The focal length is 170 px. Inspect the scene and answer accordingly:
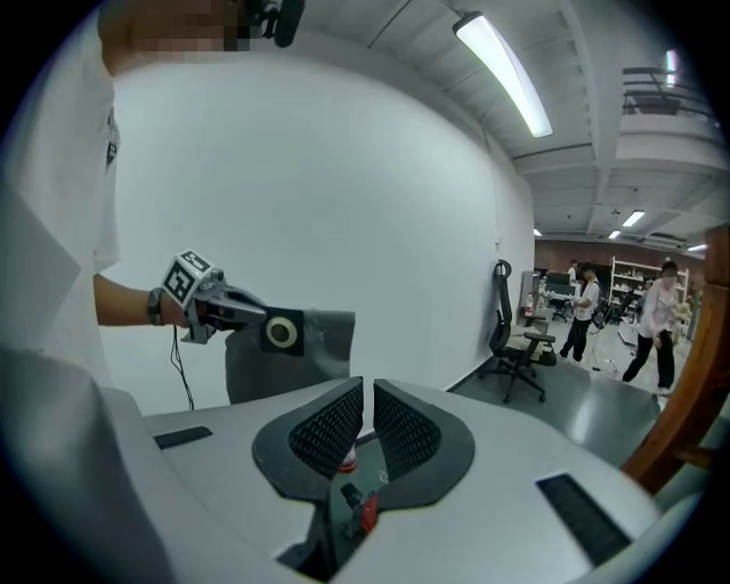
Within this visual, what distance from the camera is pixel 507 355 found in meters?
1.11

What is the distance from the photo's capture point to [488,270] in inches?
49.79

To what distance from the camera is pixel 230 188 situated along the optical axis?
43.0 centimetres

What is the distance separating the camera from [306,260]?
0.60 metres

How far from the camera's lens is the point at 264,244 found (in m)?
0.52

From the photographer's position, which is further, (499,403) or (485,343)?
(485,343)

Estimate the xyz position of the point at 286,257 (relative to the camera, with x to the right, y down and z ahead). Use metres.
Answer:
(-0.284, -0.122, 0.562)

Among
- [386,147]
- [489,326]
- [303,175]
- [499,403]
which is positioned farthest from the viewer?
[489,326]

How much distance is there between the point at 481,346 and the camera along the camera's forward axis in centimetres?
141.9

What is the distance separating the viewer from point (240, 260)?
48.8 centimetres

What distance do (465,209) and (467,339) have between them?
3.198ft

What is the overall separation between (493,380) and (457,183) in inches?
67.93

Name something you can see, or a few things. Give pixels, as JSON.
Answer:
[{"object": "bag", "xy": [299, 355]}]

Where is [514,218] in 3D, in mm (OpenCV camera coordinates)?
(1667, -839, 1519)

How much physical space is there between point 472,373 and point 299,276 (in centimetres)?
171.0

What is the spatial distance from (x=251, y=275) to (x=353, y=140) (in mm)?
681

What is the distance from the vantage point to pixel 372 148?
0.64m

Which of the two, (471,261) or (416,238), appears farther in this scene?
(471,261)
